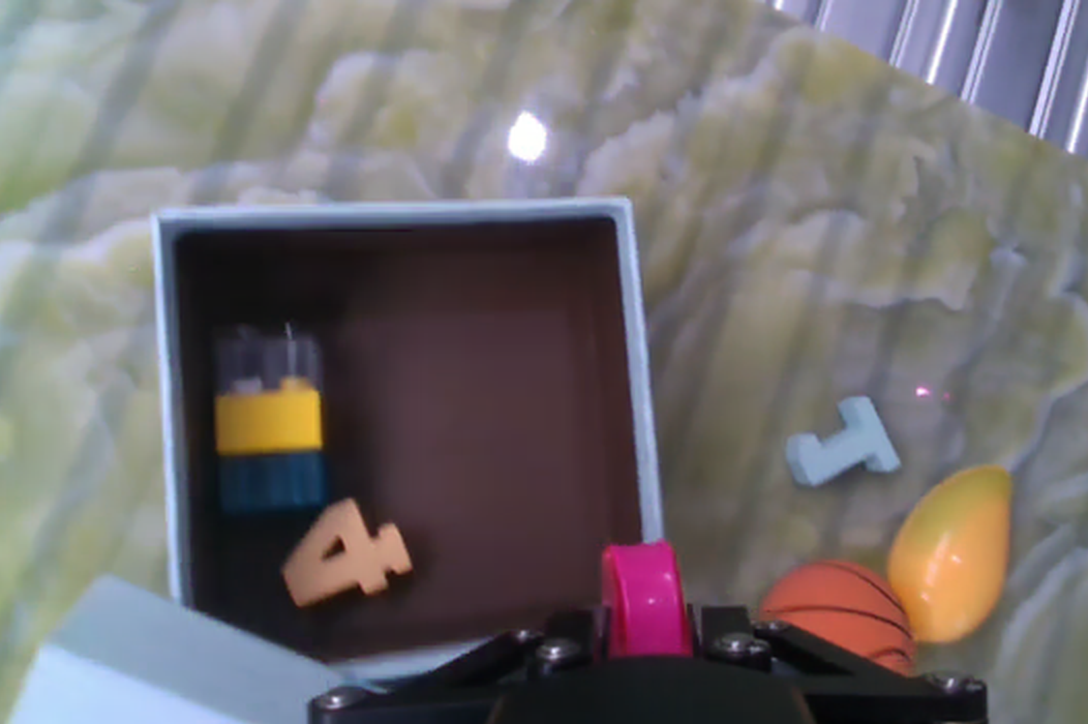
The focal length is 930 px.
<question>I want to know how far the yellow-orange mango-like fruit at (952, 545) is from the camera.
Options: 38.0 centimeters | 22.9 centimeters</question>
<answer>38.0 centimeters</answer>
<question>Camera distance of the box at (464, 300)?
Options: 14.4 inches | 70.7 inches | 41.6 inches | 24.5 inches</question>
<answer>14.4 inches</answer>
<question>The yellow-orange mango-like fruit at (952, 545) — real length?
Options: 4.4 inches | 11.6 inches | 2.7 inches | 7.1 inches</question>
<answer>2.7 inches</answer>
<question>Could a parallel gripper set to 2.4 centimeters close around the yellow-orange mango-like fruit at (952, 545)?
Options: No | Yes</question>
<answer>No</answer>
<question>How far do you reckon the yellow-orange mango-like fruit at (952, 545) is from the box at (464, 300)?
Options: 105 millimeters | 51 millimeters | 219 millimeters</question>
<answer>219 millimeters</answer>
